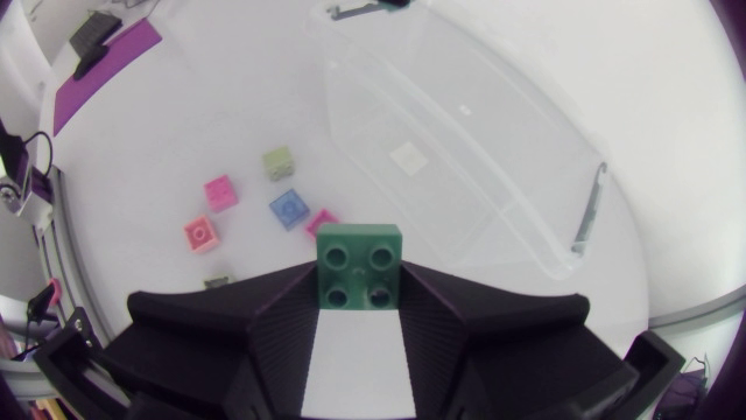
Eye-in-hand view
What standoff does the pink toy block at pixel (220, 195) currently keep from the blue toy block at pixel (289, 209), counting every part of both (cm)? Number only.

4.4

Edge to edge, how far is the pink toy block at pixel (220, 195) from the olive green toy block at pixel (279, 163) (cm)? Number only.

4.2

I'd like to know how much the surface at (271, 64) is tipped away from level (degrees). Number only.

0

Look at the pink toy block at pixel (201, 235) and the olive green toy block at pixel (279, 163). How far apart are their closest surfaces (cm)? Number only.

8.2

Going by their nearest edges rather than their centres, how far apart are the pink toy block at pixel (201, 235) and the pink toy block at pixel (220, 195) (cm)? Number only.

1.2

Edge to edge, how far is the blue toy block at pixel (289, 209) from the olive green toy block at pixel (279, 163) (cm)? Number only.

2.5

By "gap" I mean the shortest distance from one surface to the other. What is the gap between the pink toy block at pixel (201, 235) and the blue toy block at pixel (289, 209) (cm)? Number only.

6.6

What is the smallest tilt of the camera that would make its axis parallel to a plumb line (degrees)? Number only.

23

